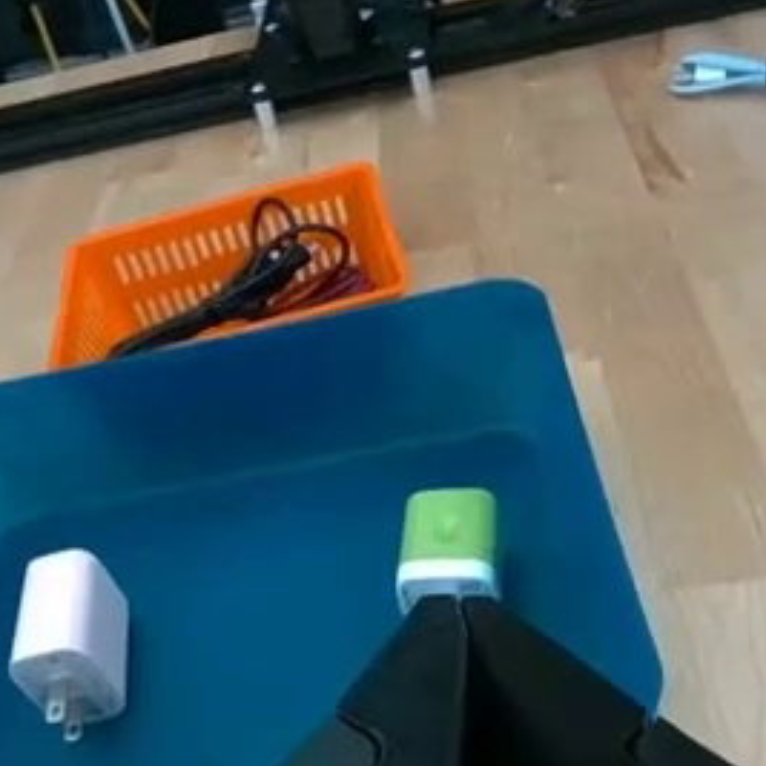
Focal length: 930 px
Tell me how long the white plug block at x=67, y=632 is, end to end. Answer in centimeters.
Approximately 6.4 centimetres.

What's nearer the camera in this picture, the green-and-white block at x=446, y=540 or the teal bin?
Going with the green-and-white block.

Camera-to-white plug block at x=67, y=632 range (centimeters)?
29.8 centimetres.

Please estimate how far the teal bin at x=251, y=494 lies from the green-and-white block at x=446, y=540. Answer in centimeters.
It's about 11.1 centimetres.

